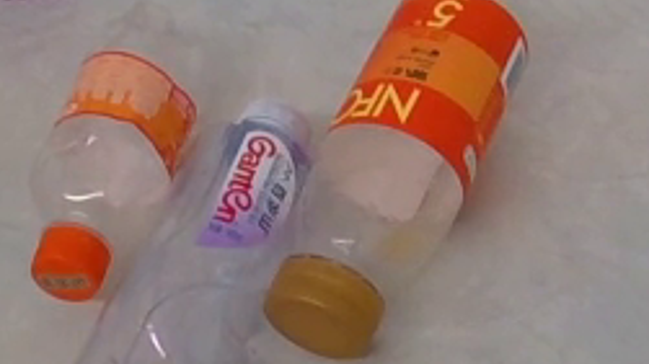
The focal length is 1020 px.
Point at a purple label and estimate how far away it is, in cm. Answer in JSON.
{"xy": [262, 174], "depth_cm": 38.9}
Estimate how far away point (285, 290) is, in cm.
35.4
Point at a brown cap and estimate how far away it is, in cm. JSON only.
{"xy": [327, 308], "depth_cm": 34.9}
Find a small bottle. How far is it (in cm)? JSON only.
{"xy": [412, 132], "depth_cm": 37.0}
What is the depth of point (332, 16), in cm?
53.2
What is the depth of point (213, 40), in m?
0.557
